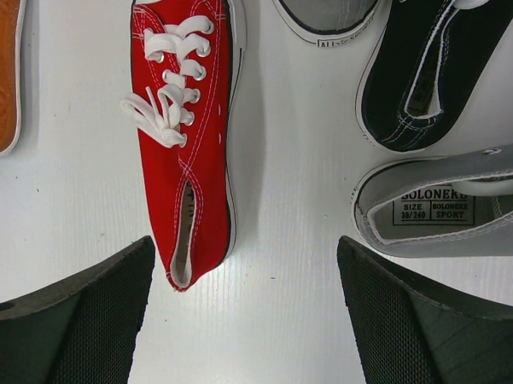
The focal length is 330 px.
If a level laser beam moves downward across the image from its top, which of the red shoe or the grey sneaker located at 456,206 does it cross first?
the red shoe
Suppose the picture is mirrored left-to-right. Is the grey sneaker located at 456,206 then to the left or right of the red shoe?
left
Sweeping the gripper from the image's left edge toward its right edge, which object does it meet first, the black sneaker located at 440,38 or the red shoe?
the red shoe
